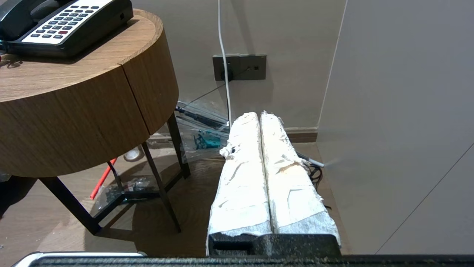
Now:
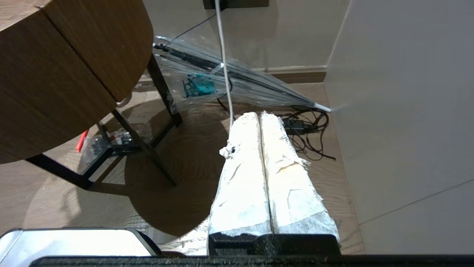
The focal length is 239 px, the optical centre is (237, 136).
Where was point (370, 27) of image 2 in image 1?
[344, 92]
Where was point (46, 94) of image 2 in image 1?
[108, 119]
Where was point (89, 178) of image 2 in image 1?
[99, 223]
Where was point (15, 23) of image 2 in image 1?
[106, 72]
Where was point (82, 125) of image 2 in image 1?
[122, 148]
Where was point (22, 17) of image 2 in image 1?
[111, 69]
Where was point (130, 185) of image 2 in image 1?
[136, 231]
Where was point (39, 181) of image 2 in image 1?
[51, 226]
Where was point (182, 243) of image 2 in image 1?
out of view
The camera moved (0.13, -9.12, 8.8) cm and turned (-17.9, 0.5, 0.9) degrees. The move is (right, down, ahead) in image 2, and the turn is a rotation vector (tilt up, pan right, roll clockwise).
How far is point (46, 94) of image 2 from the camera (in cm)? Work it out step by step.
Same point in image 1: (108, 119)
Lens distortion: small
With the camera's turn undone = (108, 119) rotated by (17.9, -0.5, -0.9) degrees = (95, 42)
Parallax in y = 42 - 94 = -52 px
Pixels from centre = 42 - 136 = -94 px
Depth = (focal length * move down - pixels from centre * move ahead) / parallax = (239 * (-9.12) - (-94) * 8.8) / (-52) = (-2179.68 - (-827.2)) / (-52) = -1352.48 / (-52) = 26.0 cm
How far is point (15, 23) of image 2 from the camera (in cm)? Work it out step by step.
Same point in image 1: (106, 72)
Lens distortion: small
With the camera's turn undone = (106, 72) rotated by (17.9, -0.5, -0.9) degrees = (82, -17)
Parallax in x = 82 - 15 = 67 px
Pixels from centre = 82 - 237 = -155 px
Depth = (focal length * move right - pixels from centre * move ahead) / parallax = (239 * 0.13 - (-155) * 8.8) / 67 = (31.07 - (-1364)) / 67 = 1395.07 / 67 = 20.8 cm
